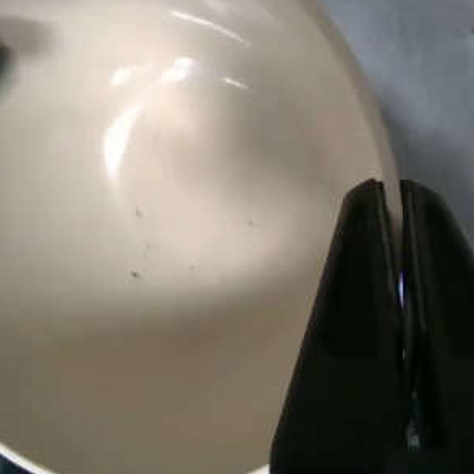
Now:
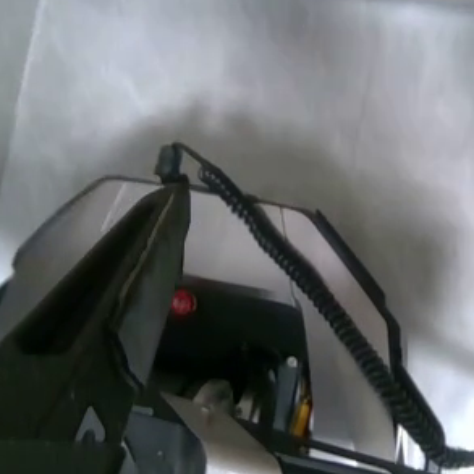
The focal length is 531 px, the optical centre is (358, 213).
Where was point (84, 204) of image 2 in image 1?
hidden
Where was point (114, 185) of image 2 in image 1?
hidden
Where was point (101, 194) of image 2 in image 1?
hidden
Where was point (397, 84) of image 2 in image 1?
out of view
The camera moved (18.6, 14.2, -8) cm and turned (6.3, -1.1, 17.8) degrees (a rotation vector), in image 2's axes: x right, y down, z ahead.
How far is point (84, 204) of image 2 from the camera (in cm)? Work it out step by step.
Match in image 1: hidden, so can't triangulate
Estimated depth ≈ 57.4 cm
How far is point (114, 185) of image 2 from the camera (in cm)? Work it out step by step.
Match in image 1: hidden, so can't triangulate
Estimated depth ≈ 57.4 cm
